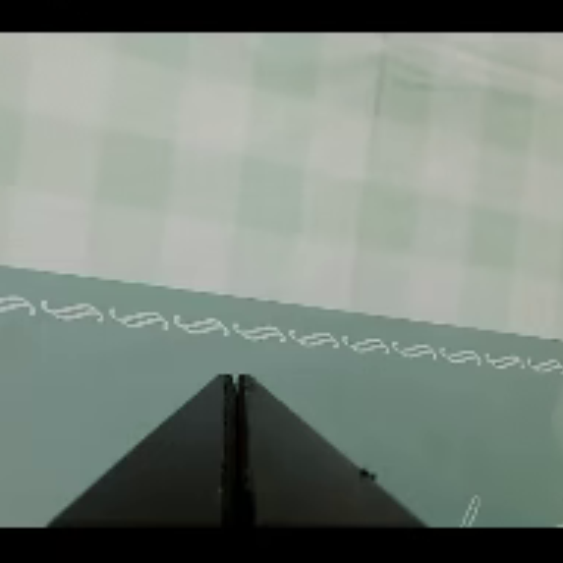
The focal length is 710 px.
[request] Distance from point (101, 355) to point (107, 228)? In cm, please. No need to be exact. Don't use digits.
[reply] Seven centimetres
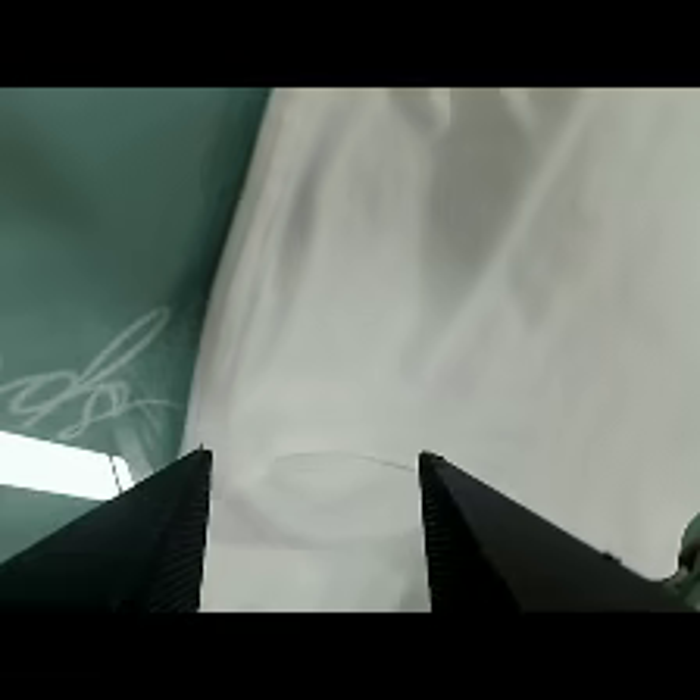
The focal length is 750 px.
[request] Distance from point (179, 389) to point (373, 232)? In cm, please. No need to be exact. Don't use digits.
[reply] Eight centimetres
